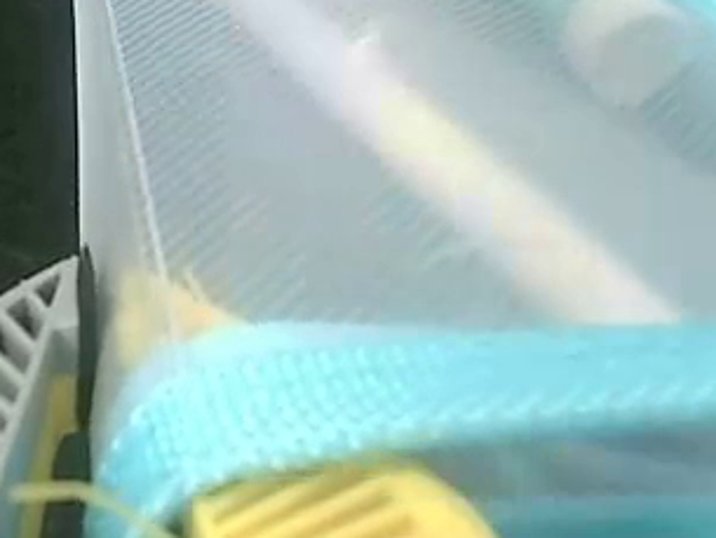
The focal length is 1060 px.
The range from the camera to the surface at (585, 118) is 26 cm.
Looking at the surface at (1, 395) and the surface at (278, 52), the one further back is the surface at (278, 52).
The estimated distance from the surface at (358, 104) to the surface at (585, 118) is 5 cm.
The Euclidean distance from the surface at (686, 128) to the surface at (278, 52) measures 10 cm.
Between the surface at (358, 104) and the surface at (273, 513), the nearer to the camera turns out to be the surface at (273, 513).
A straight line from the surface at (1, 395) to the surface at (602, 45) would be 19 cm long.
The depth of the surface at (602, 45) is 26 cm.
